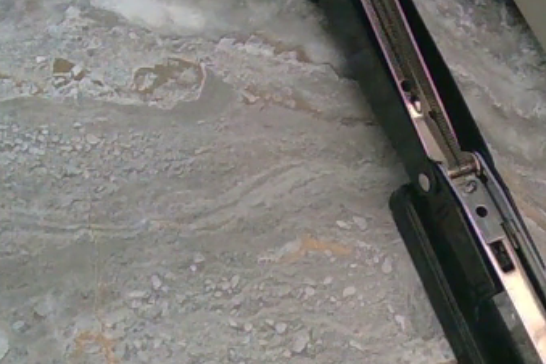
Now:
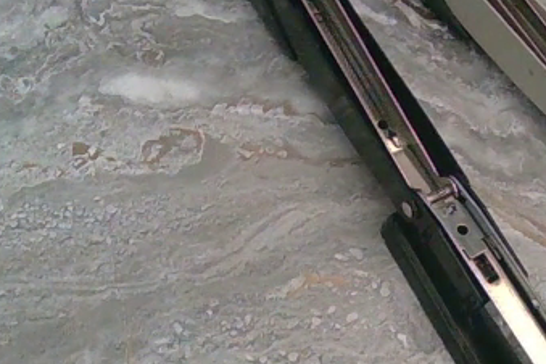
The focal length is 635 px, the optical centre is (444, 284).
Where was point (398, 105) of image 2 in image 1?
[425, 66]
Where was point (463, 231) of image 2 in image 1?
[481, 212]
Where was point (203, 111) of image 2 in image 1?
[207, 44]
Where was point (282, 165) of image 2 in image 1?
[289, 115]
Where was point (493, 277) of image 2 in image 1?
[508, 266]
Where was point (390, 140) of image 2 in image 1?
[412, 104]
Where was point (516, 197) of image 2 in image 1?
[533, 183]
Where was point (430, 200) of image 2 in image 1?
[450, 175]
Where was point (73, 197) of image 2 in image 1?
[49, 120]
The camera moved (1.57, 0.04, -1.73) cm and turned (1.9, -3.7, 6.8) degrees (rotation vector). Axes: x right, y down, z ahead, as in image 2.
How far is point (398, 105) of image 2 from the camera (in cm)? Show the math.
Match in image 1: (425, 66)
Lens distortion: small
With the camera's turn undone = (425, 66) rotated by (-1.9, 3.7, -6.8) degrees = (442, 91)
Disparity in x = 442 - 398 = 44 px
Pixels from centre = 442 - 444 = -2 px
Depth = (focal length × move right - pixels from centre × move ahead) / disparity = (635 × 1.57 - (-2) × (-1.73)) / 44 = (996.95 - 3.46) / 44 = 993.49 / 44 = 22.6 cm
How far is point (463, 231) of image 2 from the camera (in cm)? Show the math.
Match in image 1: (481, 212)
Lens distortion: small
With the camera's turn undone = (481, 212) rotated by (-1.9, 3.7, -6.8) degrees = (514, 227)
Disparity in x = 514 - 463 = 51 px
Pixels from centre = 514 - 444 = 70 px
Depth = (focal length × move right - pixels from centre × move ahead) / disparity = (635 × 1.57 - 70 × (-1.73)) / 51 = (996.95 - (-121.1)) / 51 = 1118.05 / 51 = 21.9 cm
